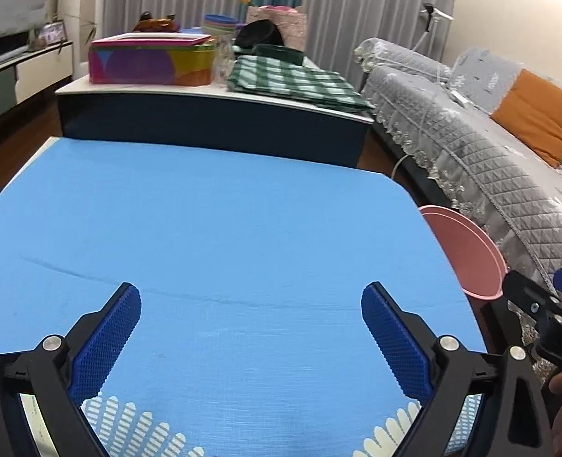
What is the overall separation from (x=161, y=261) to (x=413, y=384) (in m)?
0.266

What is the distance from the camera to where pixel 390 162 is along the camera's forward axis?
4.380ft

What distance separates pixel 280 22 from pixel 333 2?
4.670ft

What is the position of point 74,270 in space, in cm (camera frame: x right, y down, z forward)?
(-21.3, 4.9, 23.4)

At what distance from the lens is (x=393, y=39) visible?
184.3 centimetres

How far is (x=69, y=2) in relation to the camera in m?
0.978

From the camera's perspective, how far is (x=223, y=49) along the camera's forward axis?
39.8 cm

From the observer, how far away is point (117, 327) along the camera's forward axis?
0.268 feet

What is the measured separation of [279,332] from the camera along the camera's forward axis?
248 mm

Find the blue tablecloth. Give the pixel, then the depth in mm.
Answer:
(207, 228), 327 mm

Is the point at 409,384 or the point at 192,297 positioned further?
the point at 192,297

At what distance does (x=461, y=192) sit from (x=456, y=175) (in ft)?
0.223

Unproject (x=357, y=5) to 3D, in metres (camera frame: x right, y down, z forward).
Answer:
(0.664, -1.718, 1.642)

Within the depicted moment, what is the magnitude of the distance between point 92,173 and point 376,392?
0.462 m

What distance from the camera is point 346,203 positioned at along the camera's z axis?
0.422 metres

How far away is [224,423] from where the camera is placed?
0.577 feet

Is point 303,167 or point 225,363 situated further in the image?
point 303,167

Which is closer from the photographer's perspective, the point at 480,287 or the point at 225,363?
the point at 225,363
